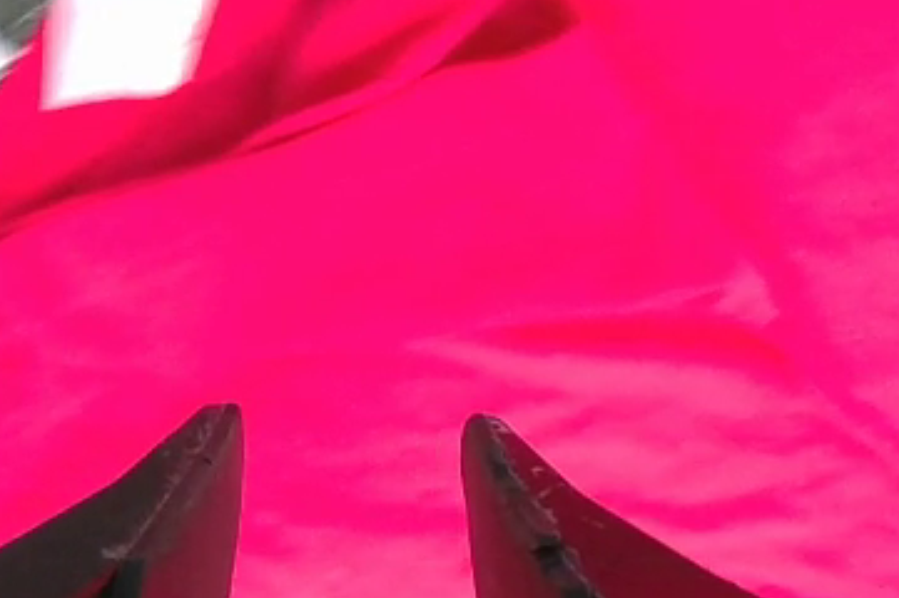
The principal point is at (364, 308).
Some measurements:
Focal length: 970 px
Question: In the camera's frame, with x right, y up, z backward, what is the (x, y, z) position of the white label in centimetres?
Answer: [-5.2, 6.0, -21.0]

